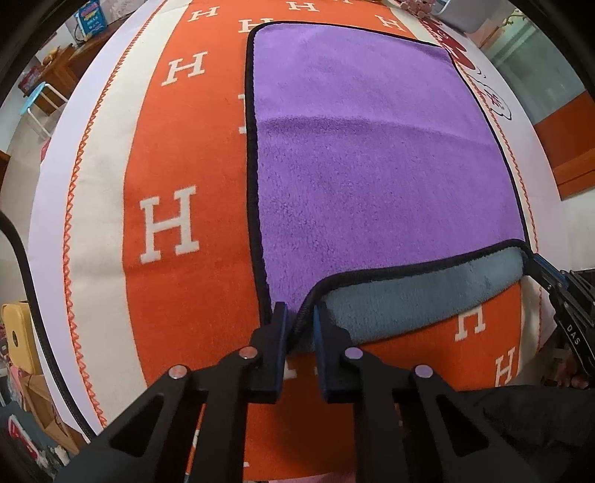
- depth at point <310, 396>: 13 cm
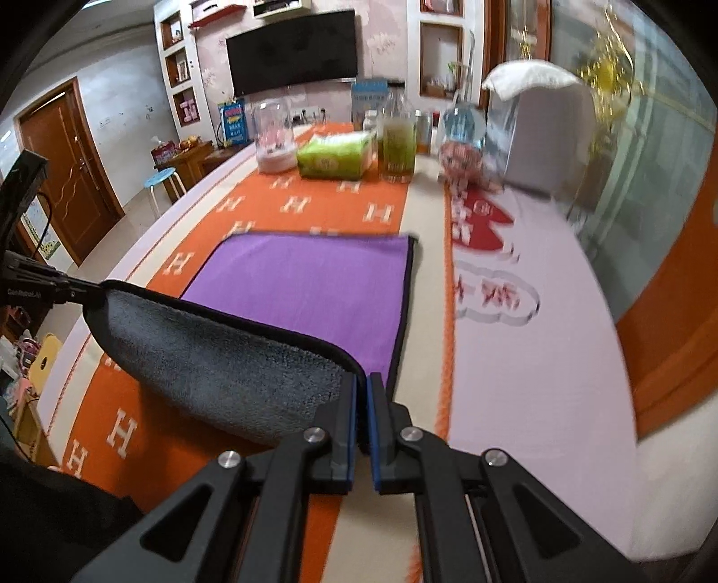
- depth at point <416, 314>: 29 cm
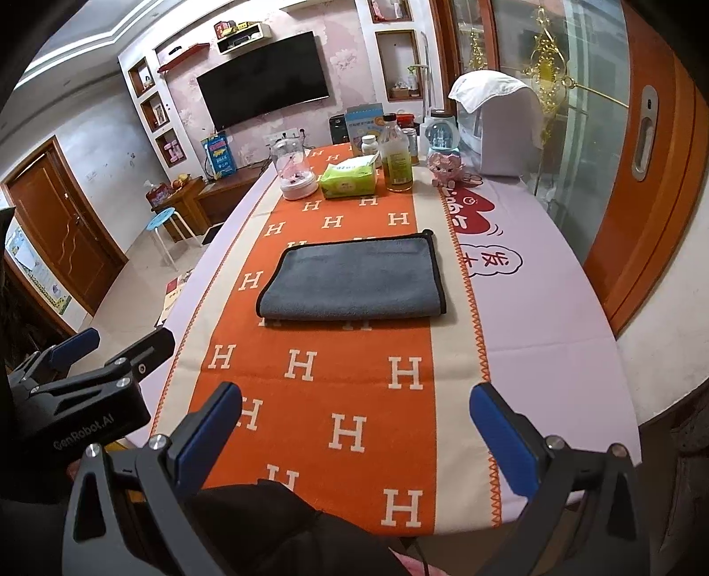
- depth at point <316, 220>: 62 cm
